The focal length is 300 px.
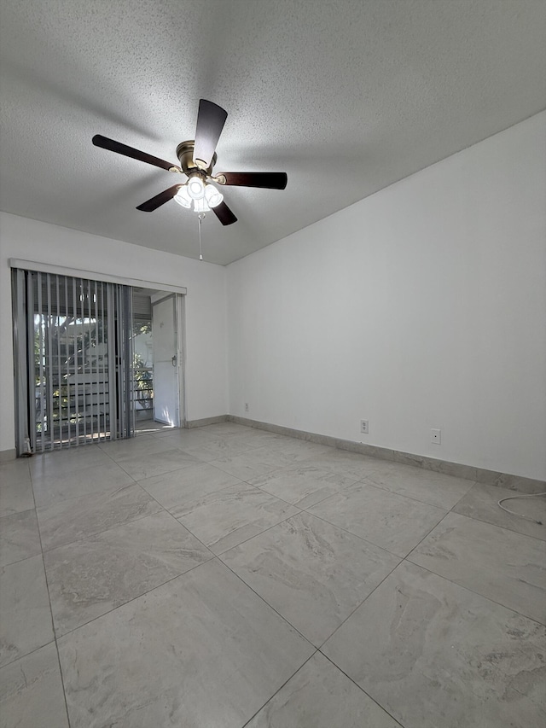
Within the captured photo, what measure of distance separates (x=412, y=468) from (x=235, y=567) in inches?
74.9

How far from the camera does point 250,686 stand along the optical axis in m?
0.91

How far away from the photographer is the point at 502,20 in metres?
1.48

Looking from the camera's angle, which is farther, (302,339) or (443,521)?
(302,339)

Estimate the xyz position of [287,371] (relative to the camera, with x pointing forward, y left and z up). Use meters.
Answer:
(4.00, -0.20, -0.10)

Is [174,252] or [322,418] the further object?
[174,252]

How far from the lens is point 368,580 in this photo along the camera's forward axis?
133cm

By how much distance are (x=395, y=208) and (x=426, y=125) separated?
2.44 feet

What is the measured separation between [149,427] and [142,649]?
4283 mm

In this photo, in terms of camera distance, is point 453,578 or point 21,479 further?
point 21,479

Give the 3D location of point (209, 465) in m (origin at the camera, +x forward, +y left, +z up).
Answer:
(2.90, 0.62, -1.00)

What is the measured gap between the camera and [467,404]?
2410 millimetres

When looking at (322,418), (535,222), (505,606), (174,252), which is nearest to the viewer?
(505,606)

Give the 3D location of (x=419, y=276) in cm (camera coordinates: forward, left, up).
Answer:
(268, -133, 79)

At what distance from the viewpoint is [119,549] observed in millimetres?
1589

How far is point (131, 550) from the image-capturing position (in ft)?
5.19

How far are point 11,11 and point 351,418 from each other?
142 inches

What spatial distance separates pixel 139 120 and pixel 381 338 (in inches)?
103

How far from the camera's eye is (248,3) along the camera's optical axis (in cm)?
140

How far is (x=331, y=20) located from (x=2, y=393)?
163 inches

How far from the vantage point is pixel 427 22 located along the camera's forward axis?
1488 millimetres

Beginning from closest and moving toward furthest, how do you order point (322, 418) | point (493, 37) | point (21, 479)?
1. point (493, 37)
2. point (21, 479)
3. point (322, 418)

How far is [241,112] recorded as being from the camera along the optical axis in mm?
1961
